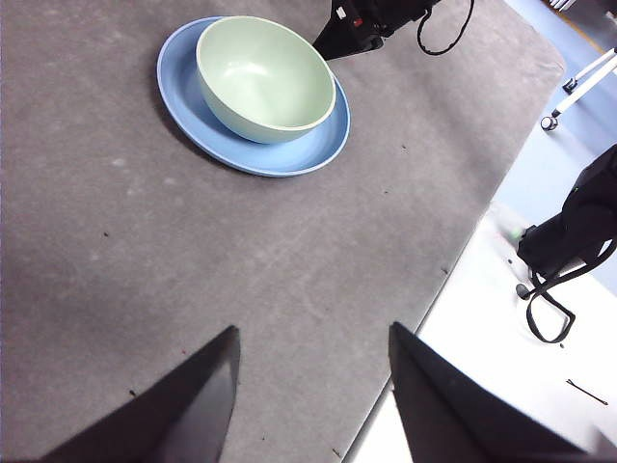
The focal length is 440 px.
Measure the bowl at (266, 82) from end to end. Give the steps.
Real size ≈ 13.5 cm
Edge pixels: (222, 19), (302, 134)
Size in pixels = √((302 - 222)² + (134 - 19)²) = 140 px
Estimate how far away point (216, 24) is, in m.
0.416
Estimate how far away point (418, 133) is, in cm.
55.7
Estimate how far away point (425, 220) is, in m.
0.493
